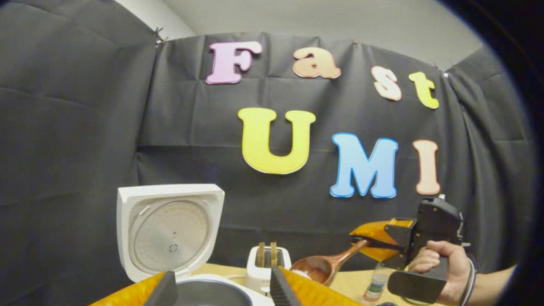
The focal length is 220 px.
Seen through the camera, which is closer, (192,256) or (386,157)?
(192,256)

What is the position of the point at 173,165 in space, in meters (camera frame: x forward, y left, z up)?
(0.944, 0.475, -0.060)

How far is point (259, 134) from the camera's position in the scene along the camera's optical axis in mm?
996

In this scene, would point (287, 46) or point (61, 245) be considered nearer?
point (61, 245)

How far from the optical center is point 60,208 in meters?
0.442

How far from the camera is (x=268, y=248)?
62.9 centimetres

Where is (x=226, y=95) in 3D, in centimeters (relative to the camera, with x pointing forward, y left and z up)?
(104.4, 22.0, 34.1)

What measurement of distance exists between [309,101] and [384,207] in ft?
2.273

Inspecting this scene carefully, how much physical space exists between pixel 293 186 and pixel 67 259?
1.047m

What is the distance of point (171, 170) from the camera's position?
0.937 meters

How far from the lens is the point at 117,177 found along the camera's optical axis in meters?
0.768

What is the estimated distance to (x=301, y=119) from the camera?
1.016 meters

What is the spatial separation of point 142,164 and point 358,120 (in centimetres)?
113.4

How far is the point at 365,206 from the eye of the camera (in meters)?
0.928

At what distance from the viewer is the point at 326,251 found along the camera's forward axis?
900mm

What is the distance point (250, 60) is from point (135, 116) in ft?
2.358

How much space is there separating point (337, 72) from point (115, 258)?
5.173ft

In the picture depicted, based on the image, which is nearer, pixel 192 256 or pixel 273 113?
pixel 192 256

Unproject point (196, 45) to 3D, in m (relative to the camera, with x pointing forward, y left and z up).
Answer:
(1.122, 0.418, 0.801)

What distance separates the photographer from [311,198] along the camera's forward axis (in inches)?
37.36

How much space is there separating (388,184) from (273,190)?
58.4cm
